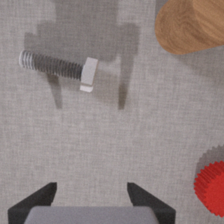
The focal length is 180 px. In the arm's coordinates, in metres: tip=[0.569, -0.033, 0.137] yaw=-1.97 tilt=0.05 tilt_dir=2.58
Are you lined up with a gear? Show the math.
Gear: at (221, 188)
Spot straight below the gripper: (92, 156)
Error right in the picture ≈ 0.123 m
Error up in the picture ≈ -0.023 m
Picture right, in the arm's axes = (cos(yaw), sin(yaw)) = (cos(-1.97), sin(-1.97)) = (-0.389, -0.921)
Picture up, in the arm's axes = (-sin(yaw), cos(yaw)) = (0.921, -0.389)
Move = error right × picture right + error up × picture up = 0.123 × (-0.389, -0.921) + (-0.023) × (0.921, -0.389) = (-0.069, -0.104) m
Target = tip + move = (0.569, -0.033) + (-0.069, -0.104) = (0.500, -0.137) m
Length of the move = √((-0.069)² + (-0.104)²) = 0.125 m
Lined up (within 0.02 m)? 0.125 ≥ 0.02, so no
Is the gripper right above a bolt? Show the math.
Bolt: at (61, 68)
Spot straight below the gripper: (92, 156)
Error right in the picture ≈ -0.026 m
Error up in the picture ≈ 0.088 m
Picture right, in the arm's axes = (cos(yaw), sin(yaw)) = (cos(-1.97), sin(-1.97)) = (-0.389, -0.921)
Picture up, in the arm's axes = (-sin(yaw), cos(yaw)) = (0.921, -0.389)
Move = error right × picture right + error up × picture up = -0.026 × (-0.389, -0.921) + 0.088 × (0.921, -0.389) = (0.091, -0.010) m
Target = tip + move = (0.569, -0.033) + (0.091, -0.010) = (0.660, -0.043) m
Length of the move = √(0.091² + (-0.010)²) = 0.092 m
Lined up (within 0.02 m)? 0.092 ≥ 0.02, so no
